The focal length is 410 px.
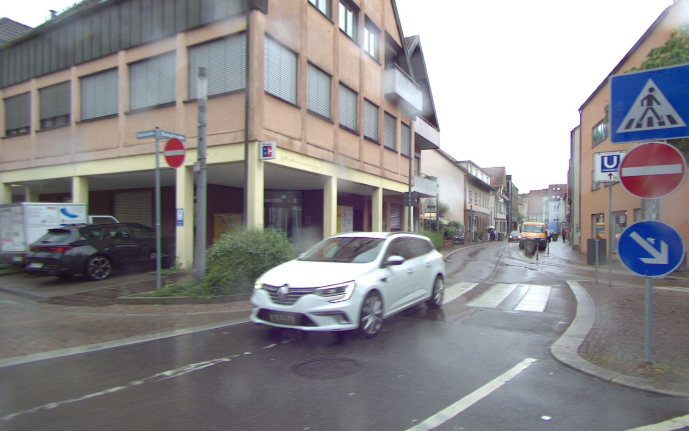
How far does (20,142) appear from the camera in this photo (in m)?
16.8

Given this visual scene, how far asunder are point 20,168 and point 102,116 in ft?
18.4

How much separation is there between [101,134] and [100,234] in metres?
4.52

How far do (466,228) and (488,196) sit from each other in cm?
1939

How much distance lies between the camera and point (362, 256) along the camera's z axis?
598 centimetres

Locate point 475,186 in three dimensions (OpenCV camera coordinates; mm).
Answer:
(16073, -3380, 50279)

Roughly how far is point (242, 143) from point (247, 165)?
1.87 feet

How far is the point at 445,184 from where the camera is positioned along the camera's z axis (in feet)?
151

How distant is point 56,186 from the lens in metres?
20.6

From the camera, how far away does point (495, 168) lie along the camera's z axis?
222 ft

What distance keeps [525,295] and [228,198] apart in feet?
43.2

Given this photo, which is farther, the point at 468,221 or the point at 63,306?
the point at 468,221

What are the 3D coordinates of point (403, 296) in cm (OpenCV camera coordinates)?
(97, 128, 673)

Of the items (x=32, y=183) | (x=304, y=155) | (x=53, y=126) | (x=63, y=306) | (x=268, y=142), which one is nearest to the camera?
(x=63, y=306)

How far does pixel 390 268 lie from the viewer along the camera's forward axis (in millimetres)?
6416

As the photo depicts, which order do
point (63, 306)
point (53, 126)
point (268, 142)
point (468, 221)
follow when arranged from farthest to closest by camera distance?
point (468, 221)
point (53, 126)
point (268, 142)
point (63, 306)

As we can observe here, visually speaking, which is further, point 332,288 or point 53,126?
point 53,126

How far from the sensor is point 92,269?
1093 cm

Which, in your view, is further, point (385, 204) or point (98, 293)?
point (385, 204)

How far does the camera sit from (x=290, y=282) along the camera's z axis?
583 cm

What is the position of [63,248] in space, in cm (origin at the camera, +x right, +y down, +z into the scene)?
(-700, 79, 1039)

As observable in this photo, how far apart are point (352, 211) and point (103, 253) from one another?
13538 mm

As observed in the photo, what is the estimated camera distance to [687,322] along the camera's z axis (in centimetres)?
407
